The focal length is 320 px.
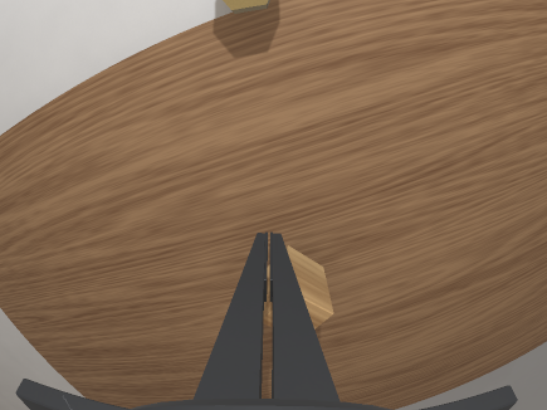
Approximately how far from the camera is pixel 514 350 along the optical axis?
0.257 metres

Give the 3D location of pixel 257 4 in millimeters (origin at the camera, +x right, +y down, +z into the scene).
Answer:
(-6, -82, 115)

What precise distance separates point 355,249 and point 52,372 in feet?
1.133

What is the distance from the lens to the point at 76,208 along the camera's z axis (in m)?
0.172

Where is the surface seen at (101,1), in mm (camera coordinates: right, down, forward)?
(-86, -100, 123)

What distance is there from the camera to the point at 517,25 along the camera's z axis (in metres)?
0.125

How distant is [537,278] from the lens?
20.9cm

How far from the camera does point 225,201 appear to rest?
17.0cm

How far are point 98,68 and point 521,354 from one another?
0.456m

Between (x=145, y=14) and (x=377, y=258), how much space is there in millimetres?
186

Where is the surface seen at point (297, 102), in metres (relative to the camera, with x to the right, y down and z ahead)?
(0.011, -0.048, 0.147)

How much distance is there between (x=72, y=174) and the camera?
0.530 feet

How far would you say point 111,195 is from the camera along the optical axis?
0.168 m

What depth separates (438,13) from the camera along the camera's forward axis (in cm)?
12.6

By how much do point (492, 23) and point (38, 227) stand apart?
0.302 metres

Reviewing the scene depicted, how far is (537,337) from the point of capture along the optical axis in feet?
0.828
